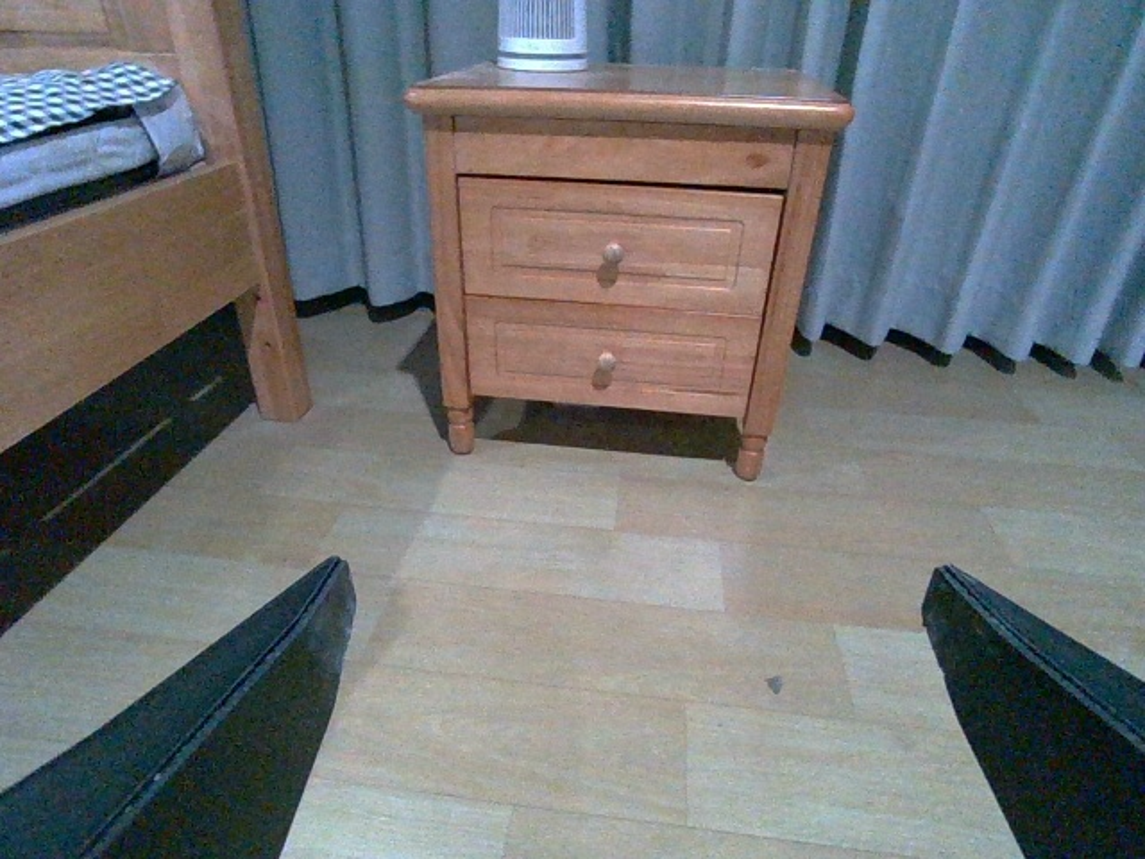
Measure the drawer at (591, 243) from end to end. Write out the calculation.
Real span ≈ 36.1 cm
Opposite edges: (462, 235), (771, 255)
Span in the image = √((771 − 462)² + (255 − 235)²) = 310 px
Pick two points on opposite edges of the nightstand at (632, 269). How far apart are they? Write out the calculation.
Real span ≈ 42.9 cm
Opposite edges: (435, 264), (803, 275)
Span in the image = √((803 − 435)² + (275 − 264)²) = 368 px
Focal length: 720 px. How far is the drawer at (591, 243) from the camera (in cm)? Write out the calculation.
Depth = focal length × real span ÷ span in the image = 720 × 36.1 ÷ 310 = 83.8 cm
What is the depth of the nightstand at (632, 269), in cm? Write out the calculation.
Depth = focal length × real span ÷ span in the image = 720 × 42.9 ÷ 368 = 83.9 cm
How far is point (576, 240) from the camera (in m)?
0.837
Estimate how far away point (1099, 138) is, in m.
1.024
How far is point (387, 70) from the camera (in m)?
1.096
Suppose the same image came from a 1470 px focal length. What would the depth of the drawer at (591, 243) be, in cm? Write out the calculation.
Depth = focal length × real span ÷ span in the image = 1470 × 36.1 ÷ 310 = 171.2 cm
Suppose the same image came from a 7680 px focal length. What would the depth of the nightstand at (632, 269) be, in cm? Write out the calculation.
Depth = focal length × real span ÷ span in the image = 7680 × 42.9 ÷ 368 = 895.3 cm
